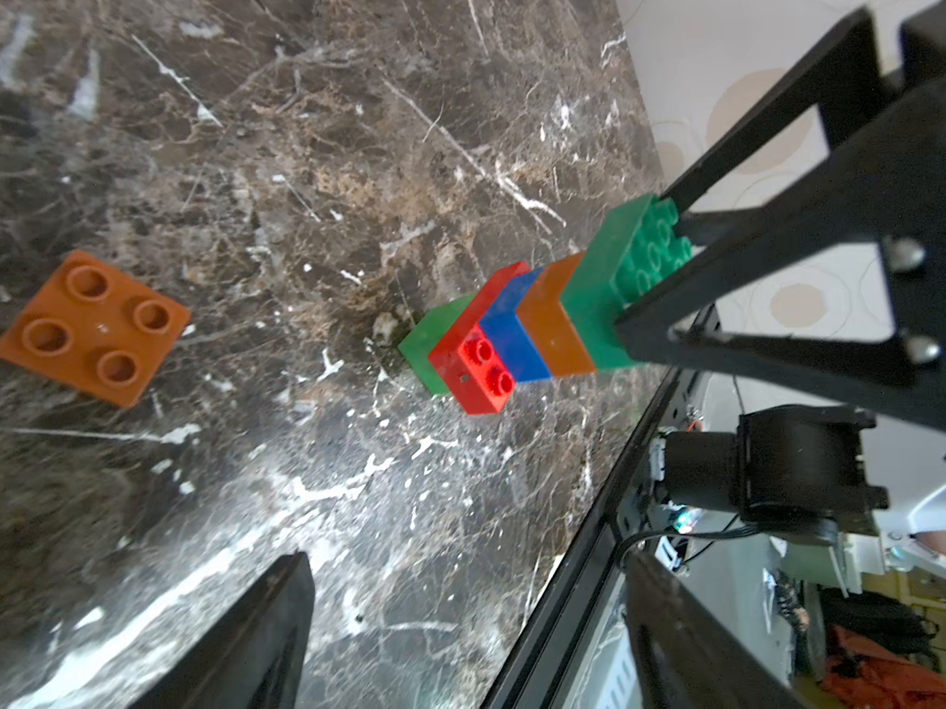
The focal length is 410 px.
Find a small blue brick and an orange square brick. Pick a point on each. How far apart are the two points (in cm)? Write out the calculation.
Small blue brick: pixel (500, 323), depth ~ 15.7 cm
Orange square brick: pixel (544, 318), depth ~ 14.4 cm
Difference in the image plane ~ 1.5 cm
Depth difference = 15.7 - 14.4 = 1.3 cm
Distance = sqrt(difference in the image plane**2 + depth difference**2) = sqrt(1.5**2 + 1.3**2) = 2.0 cm
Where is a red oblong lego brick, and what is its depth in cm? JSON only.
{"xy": [464, 358], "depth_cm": 15.9}
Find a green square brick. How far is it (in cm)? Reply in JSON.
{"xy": [439, 315], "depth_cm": 20.6}
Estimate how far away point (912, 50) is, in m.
0.10
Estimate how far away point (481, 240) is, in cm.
26.1
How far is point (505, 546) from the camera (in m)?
0.24
